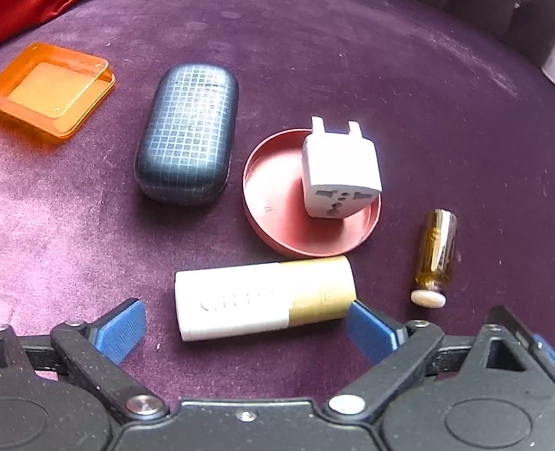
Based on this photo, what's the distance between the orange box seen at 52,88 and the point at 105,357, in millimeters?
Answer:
195 millimetres
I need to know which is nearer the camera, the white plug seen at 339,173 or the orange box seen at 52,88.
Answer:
the white plug
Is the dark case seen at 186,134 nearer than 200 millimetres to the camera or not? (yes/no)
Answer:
yes
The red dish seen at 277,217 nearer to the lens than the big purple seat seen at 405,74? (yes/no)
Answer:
yes
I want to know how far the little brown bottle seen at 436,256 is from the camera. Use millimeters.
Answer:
174 millimetres
